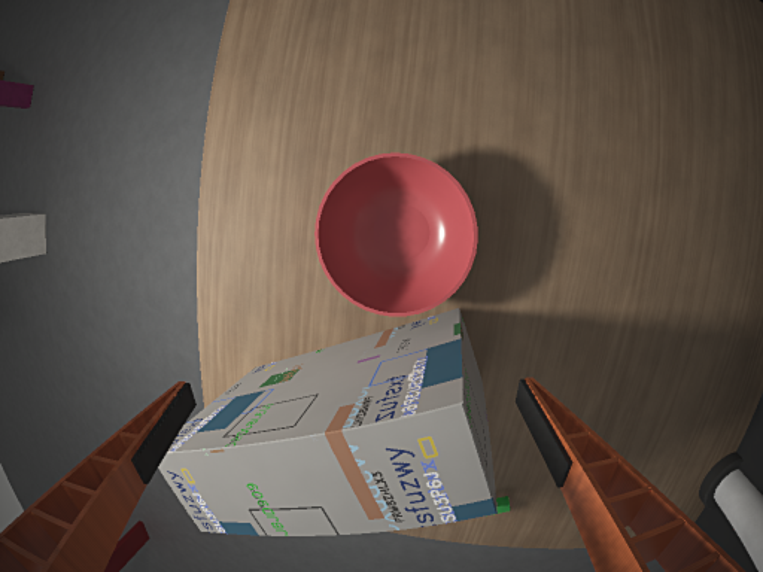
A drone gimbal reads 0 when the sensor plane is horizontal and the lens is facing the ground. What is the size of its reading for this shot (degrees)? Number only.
16

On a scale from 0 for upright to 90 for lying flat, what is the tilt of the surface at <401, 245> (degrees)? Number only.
90

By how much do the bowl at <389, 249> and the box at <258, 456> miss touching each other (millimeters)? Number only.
18

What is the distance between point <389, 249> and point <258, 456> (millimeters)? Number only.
208

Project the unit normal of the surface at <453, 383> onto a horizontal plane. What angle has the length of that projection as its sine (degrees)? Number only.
90

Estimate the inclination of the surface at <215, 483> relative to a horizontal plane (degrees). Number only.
0

